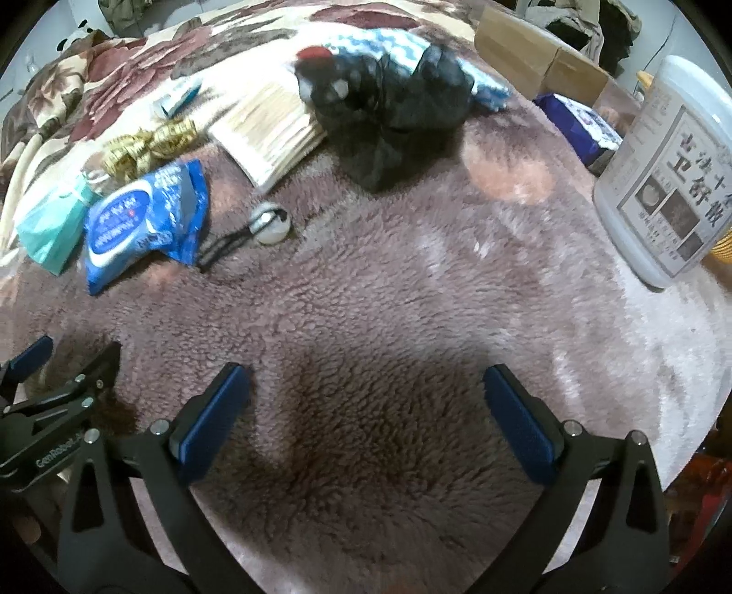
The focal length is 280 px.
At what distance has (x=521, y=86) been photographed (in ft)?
0.65

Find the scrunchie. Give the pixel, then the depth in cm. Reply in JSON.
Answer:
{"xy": [394, 105], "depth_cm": 11.3}

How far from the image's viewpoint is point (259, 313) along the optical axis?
0.12 metres

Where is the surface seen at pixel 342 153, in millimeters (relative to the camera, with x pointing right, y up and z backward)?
(-11, 75, -140)

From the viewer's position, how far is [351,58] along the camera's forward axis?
0.11 meters

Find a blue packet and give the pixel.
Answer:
[581, 128]

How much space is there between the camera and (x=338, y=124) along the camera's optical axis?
0.12 metres

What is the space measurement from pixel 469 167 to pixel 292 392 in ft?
0.50

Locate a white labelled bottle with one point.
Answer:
[664, 183]

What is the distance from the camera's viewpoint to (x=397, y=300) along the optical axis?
0.385ft

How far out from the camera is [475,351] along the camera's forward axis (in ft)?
0.34

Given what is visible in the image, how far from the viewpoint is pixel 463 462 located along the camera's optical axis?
3.38 inches

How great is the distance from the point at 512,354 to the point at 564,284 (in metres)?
0.05

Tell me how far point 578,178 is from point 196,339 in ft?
0.86

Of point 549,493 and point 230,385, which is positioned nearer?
point 549,493

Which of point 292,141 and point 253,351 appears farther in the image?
point 292,141

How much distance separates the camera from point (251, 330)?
11.8 cm

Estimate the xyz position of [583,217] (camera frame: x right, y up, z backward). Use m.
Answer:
(0.138, 0.046, -0.130)

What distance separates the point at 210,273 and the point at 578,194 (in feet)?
0.77

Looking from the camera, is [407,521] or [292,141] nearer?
[407,521]
